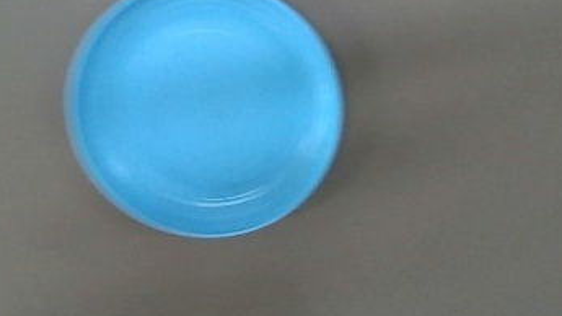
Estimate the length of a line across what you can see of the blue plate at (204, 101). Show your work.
Actual size ≈ 20.1 cm
Edges: (65, 107), (342, 107)
Size in the image = 342 - 65 = 277 px
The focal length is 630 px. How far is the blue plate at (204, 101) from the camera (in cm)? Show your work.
Distance from the camera = focal length × actual size / size in the image = 630 × 20.1 / 277 = 45.7 cm
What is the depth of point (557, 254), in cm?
52.5
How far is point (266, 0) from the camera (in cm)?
43.9
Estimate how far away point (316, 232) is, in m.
0.516
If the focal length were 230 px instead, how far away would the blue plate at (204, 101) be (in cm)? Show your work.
Distance from the camera = focal length × actual size / size in the image = 230 × 20.1 / 277 = 16.7 cm
